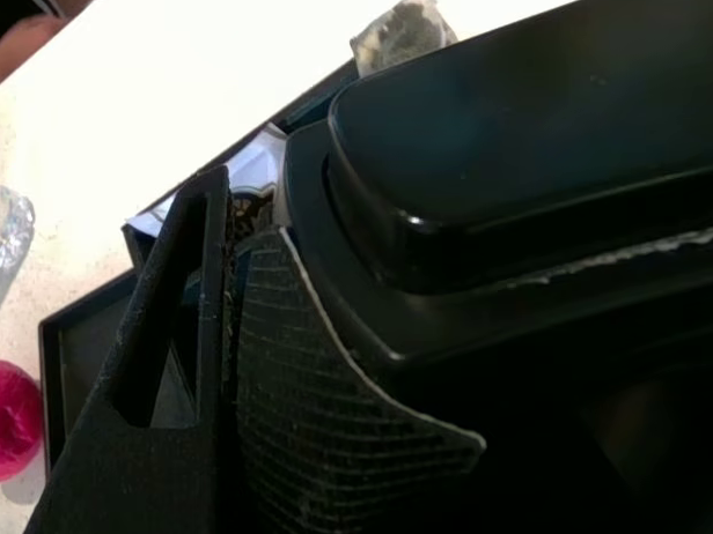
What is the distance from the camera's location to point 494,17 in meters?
0.36

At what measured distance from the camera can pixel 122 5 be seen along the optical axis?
52.7cm

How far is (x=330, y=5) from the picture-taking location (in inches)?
16.09

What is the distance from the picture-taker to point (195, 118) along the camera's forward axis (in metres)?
0.46

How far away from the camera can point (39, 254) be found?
0.54 meters

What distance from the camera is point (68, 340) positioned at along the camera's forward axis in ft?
1.60

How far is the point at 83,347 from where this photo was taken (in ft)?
1.56

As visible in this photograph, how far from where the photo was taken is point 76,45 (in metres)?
0.56

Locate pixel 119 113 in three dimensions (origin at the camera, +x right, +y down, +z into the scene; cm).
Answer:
(-16.6, -10.7, 50.7)

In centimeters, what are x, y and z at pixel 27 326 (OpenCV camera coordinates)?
(-24.3, 4.5, 52.9)

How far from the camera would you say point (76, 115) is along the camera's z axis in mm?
539

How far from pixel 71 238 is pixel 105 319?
82mm

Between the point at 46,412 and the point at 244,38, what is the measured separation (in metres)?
0.27

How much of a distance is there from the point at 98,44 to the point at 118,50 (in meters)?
0.03

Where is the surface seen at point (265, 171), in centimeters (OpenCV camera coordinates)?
(-3.7, -3.8, 29.7)
